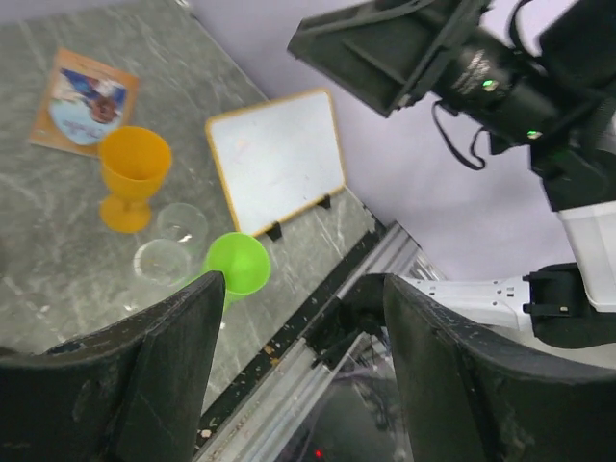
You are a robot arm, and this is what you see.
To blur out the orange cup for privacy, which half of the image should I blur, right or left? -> Left.
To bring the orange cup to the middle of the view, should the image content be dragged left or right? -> Right.
